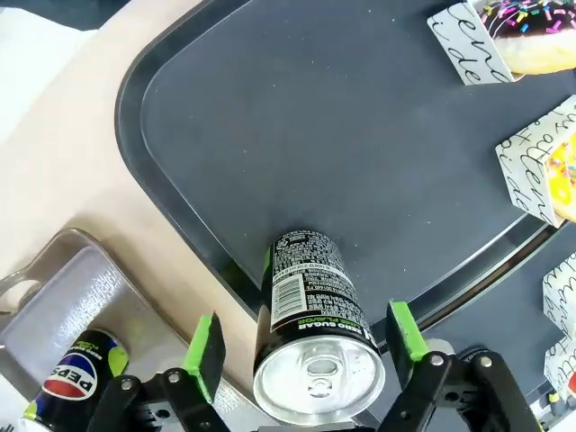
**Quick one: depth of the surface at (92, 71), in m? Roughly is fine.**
0.18 metres.

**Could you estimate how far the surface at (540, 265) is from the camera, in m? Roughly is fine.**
0.23 metres.

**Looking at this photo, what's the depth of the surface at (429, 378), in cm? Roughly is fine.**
9 centimetres.

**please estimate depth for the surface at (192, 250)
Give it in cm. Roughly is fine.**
22 centimetres.

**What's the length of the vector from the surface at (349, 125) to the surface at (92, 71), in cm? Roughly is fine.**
18 centimetres.

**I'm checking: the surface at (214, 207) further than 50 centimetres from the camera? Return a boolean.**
False

